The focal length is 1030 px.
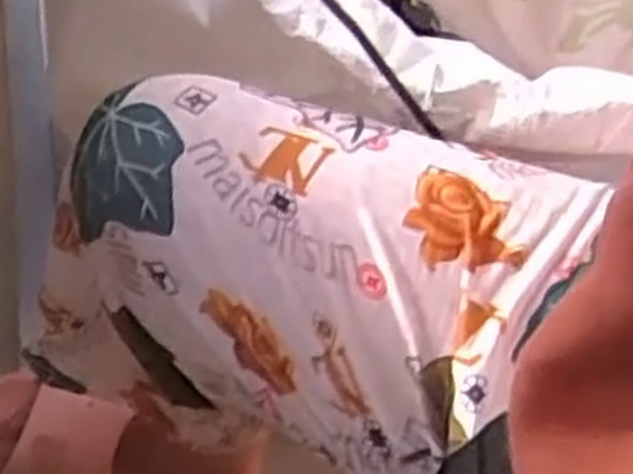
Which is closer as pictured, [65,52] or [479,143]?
[479,143]

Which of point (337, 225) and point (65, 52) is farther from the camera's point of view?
point (65, 52)

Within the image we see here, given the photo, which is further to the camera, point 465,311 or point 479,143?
point 479,143

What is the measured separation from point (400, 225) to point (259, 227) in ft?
0.19

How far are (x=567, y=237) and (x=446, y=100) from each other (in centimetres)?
8.6

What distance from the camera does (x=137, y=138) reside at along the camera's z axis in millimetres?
439

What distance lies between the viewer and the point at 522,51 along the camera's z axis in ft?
2.63

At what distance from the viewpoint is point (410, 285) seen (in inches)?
16.73

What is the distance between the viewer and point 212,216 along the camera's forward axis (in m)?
0.43

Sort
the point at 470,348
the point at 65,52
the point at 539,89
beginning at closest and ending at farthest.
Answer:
the point at 470,348, the point at 539,89, the point at 65,52

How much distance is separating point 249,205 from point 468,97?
0.392 ft

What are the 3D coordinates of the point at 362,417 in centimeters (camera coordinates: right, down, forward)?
(1.9, 7.6, 44.4)

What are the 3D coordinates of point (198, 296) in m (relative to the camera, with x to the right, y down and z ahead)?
(-0.051, 0.026, 0.446)

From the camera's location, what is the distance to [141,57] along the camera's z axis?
2.180 feet

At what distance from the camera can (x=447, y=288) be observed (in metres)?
0.42

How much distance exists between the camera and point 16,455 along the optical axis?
2.368 ft

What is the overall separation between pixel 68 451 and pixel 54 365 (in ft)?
0.48

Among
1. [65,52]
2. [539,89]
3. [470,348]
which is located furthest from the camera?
[65,52]

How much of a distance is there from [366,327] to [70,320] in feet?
0.72

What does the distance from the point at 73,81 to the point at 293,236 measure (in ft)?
1.24

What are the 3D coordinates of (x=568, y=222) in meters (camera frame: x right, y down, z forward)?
(0.103, -0.007, 0.444)

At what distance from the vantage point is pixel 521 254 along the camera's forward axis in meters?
0.43

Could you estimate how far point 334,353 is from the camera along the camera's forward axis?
17.29 inches
